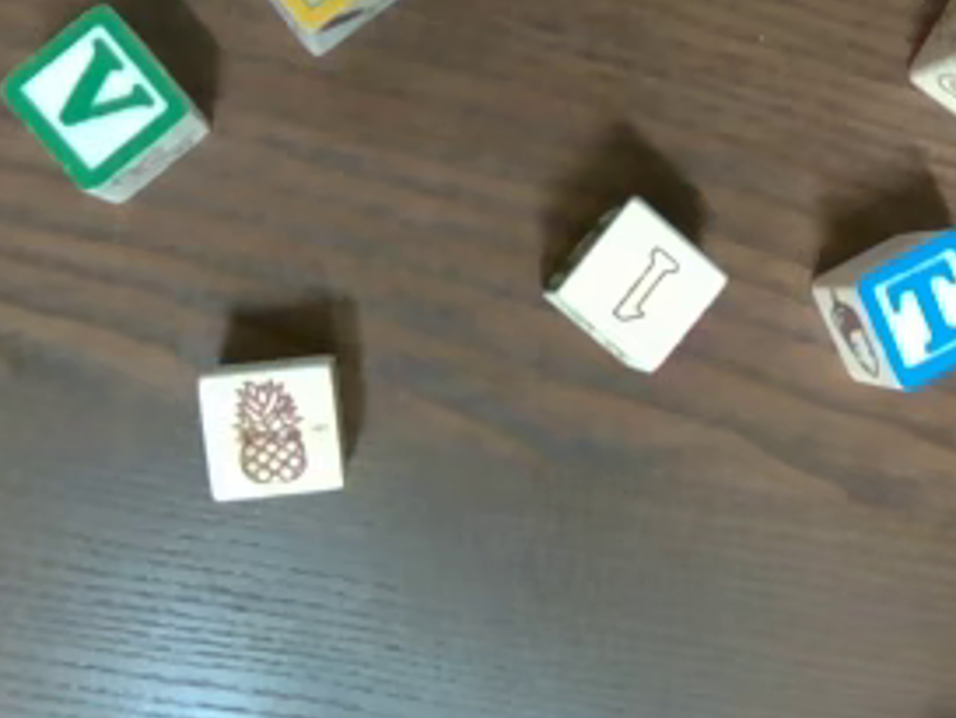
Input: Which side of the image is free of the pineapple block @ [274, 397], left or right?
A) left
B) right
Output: B
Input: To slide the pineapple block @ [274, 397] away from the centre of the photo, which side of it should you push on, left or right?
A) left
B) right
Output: B
